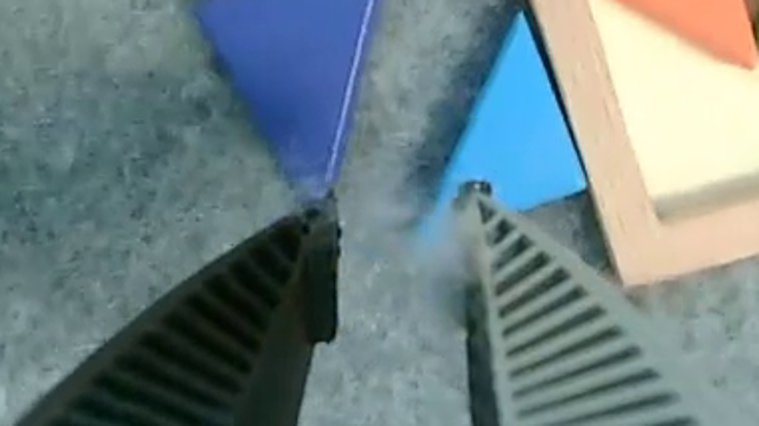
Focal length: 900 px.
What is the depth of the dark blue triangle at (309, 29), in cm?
17.2
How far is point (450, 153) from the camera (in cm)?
17.6
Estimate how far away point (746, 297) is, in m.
0.170
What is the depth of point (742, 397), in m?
0.170
